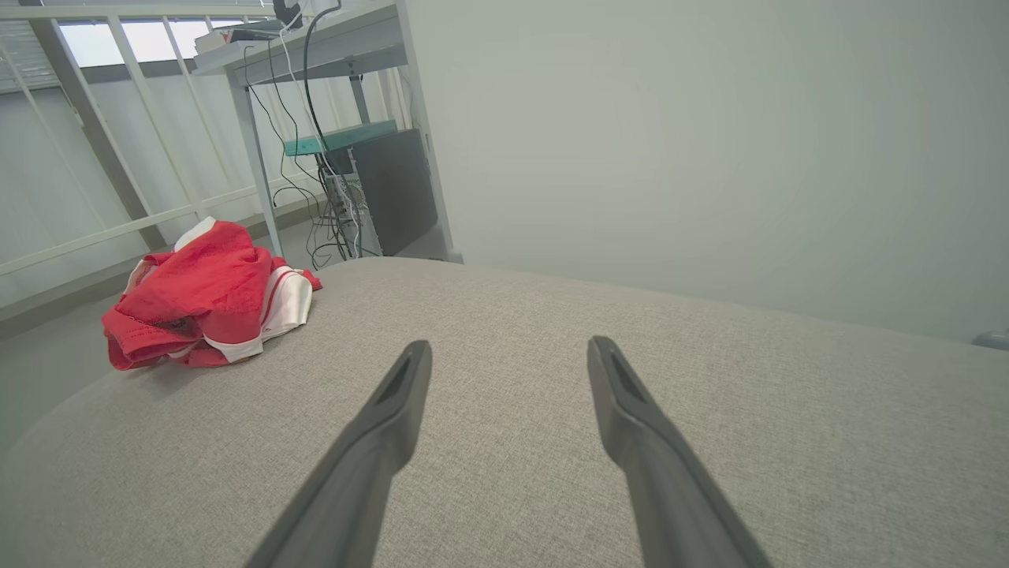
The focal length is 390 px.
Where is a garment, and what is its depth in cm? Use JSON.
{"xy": [205, 297], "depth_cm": 33.9}
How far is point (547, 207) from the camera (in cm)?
77.4
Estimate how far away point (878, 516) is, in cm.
17.7
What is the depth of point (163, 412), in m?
0.33
